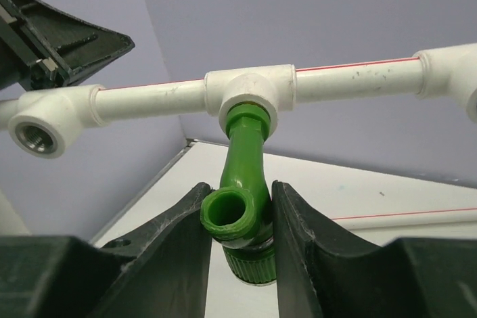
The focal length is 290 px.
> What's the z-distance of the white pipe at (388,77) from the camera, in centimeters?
~19.4 centimeters
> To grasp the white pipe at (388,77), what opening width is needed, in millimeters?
~22 millimeters
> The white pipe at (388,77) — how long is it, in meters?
~0.083 meters
